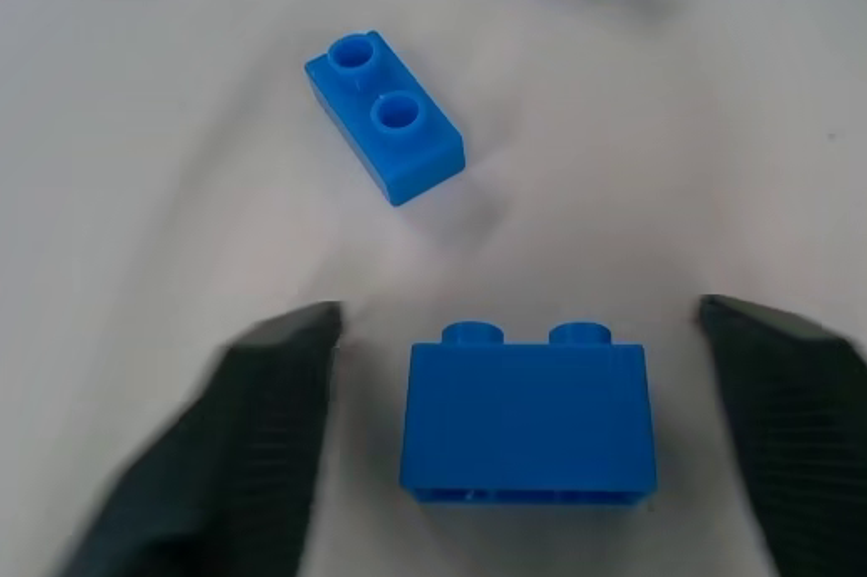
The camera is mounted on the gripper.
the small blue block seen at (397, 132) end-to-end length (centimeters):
3.3
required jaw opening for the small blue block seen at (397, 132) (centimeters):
1.7
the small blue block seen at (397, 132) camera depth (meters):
0.114
